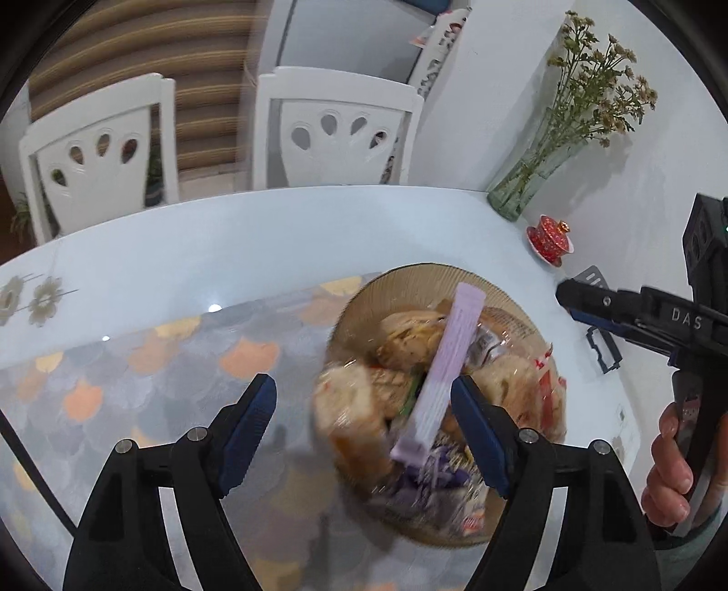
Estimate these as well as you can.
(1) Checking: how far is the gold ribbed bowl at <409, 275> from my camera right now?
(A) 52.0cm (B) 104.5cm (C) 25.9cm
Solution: C
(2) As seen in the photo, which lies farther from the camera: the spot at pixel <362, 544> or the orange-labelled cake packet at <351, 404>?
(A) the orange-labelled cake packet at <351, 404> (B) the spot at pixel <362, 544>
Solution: B
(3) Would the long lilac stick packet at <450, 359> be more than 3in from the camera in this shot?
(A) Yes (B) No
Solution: A
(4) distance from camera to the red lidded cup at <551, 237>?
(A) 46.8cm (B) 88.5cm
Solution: A
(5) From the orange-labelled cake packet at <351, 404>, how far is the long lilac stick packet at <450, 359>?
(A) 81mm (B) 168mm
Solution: A
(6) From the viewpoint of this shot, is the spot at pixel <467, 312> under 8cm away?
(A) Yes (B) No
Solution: B
